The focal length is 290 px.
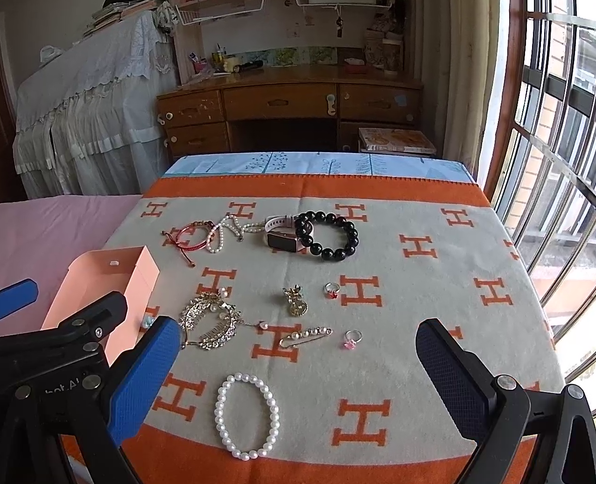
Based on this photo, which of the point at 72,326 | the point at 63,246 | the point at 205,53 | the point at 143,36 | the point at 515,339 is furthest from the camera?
the point at 205,53

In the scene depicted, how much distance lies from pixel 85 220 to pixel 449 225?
0.945 metres

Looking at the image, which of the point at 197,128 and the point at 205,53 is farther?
the point at 205,53

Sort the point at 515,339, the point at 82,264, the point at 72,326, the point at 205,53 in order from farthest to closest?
the point at 205,53
the point at 82,264
the point at 515,339
the point at 72,326

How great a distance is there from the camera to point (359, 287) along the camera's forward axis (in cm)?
31.7

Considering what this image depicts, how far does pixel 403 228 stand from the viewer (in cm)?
38.7

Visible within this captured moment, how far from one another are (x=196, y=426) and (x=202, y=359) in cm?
7.1

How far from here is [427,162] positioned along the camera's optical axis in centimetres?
54.5

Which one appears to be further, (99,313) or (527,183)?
(527,183)

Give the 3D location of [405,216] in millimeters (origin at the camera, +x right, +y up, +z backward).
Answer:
(160, 38, -406)

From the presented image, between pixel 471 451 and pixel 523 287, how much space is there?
0.226 m

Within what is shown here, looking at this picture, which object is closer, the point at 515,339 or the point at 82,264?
the point at 515,339

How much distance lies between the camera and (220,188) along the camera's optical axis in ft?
1.656

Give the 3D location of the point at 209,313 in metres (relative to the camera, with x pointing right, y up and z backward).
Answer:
(-0.099, -0.080, -0.302)

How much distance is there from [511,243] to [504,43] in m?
0.521

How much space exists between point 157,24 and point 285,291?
1546mm

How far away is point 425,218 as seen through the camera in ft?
1.320

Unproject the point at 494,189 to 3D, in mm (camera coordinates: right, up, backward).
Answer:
(698, 186, -834)

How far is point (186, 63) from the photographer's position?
4.180 feet

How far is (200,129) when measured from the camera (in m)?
1.224

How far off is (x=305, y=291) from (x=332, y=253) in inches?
2.31

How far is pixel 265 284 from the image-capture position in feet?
1.082

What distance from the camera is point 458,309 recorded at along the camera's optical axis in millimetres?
279
